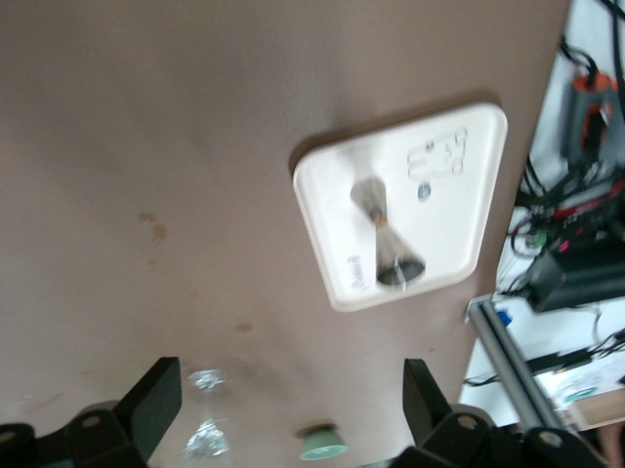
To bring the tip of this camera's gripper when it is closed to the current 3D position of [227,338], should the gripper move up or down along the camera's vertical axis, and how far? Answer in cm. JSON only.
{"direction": "down", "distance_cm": 9.9}

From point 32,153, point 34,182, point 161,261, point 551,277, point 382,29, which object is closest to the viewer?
point 382,29

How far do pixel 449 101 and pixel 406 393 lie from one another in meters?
0.294

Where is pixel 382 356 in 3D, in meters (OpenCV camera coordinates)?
(0.137, 0.243, 0.775)

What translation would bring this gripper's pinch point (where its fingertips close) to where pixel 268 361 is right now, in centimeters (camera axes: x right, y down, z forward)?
(-7.7, 16.4, 53.1)

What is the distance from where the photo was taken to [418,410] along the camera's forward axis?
0.410ft

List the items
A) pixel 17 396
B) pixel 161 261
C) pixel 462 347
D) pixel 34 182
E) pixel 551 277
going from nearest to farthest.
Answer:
1. pixel 34 182
2. pixel 161 261
3. pixel 551 277
4. pixel 17 396
5. pixel 462 347

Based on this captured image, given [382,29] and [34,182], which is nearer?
[382,29]

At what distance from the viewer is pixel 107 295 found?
18.63 inches

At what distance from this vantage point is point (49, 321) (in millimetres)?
490

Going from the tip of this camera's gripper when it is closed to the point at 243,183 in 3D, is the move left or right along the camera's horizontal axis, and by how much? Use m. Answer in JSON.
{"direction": "left", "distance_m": 0.062}

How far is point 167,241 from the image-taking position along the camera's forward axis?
421mm

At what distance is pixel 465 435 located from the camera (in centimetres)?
9.8

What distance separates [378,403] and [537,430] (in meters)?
0.999

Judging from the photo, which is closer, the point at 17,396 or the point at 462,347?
the point at 17,396

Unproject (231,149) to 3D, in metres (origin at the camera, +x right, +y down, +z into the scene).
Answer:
(-0.077, -0.082, 0.349)

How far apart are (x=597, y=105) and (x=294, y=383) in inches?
27.28

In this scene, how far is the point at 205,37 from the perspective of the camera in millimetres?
274

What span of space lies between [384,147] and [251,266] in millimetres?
223

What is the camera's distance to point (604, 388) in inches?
55.03

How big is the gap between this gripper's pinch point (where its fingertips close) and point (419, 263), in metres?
0.215

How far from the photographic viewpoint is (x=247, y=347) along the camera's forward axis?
25.24 inches

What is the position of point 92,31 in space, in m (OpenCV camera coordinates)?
(-0.154, -0.143, 0.259)

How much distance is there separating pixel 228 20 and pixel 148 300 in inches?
14.35

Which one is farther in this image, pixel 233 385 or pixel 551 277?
pixel 233 385

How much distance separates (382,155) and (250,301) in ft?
0.936

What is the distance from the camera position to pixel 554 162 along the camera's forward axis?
43.8cm
